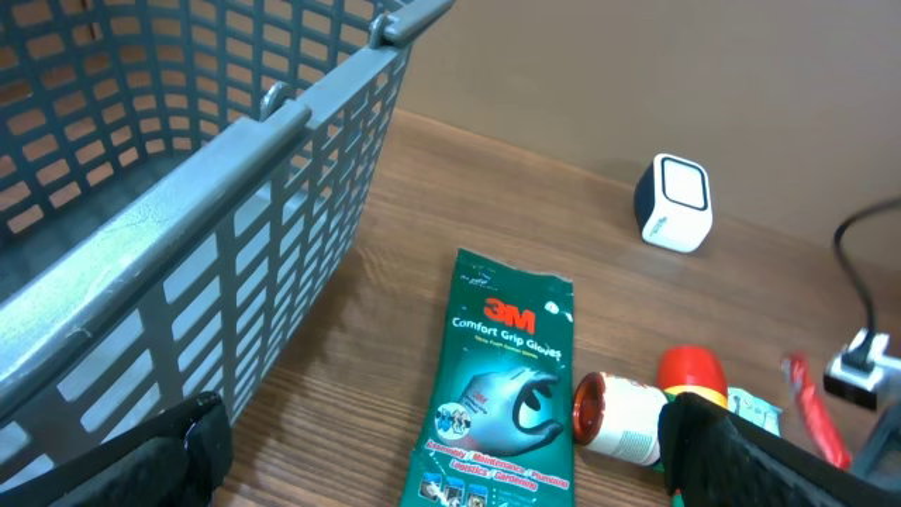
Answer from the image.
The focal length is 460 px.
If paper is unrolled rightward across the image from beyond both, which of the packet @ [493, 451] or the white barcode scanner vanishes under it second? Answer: The white barcode scanner.
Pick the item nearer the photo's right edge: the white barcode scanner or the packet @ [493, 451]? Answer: The white barcode scanner.
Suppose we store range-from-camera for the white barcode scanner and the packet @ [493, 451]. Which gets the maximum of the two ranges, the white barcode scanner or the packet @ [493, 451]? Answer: The white barcode scanner.
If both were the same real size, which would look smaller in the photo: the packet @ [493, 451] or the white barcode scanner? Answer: The white barcode scanner.
